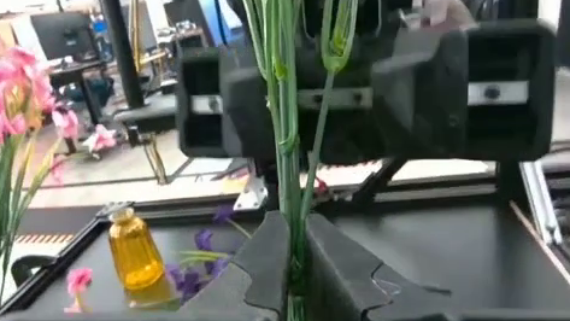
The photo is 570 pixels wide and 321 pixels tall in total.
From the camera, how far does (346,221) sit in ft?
2.050

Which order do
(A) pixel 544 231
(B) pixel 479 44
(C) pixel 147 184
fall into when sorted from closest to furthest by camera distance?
(B) pixel 479 44
(A) pixel 544 231
(C) pixel 147 184

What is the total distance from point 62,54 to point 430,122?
429.2cm

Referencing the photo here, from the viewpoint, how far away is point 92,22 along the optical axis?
3867mm

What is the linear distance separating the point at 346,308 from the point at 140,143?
1.120m

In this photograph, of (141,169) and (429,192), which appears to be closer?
(429,192)

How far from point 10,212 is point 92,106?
4.498 metres

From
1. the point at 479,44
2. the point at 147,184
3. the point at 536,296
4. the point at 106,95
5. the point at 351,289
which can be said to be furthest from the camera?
the point at 106,95

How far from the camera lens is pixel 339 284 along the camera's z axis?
0.225 ft

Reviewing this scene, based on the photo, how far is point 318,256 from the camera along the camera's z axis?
81 mm

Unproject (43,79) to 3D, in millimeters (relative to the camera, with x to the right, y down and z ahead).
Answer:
(-219, -74, 339)

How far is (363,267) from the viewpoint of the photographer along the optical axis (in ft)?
0.240

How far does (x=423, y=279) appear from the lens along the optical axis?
0.480 meters

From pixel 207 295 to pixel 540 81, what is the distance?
17.4 centimetres

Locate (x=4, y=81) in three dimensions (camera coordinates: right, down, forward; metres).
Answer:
(-0.243, -0.068, 0.320)

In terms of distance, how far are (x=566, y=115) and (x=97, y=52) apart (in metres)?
4.324

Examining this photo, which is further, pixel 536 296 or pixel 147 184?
pixel 147 184

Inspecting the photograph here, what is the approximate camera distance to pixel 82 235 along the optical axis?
692 mm

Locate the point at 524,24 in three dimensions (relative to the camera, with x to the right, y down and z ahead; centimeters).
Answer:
(10.3, -5.8, 17.3)

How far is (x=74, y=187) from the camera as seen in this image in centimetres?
336.7

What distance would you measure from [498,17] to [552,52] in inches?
15.79

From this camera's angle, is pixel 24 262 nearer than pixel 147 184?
Yes

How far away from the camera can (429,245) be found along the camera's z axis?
0.537m
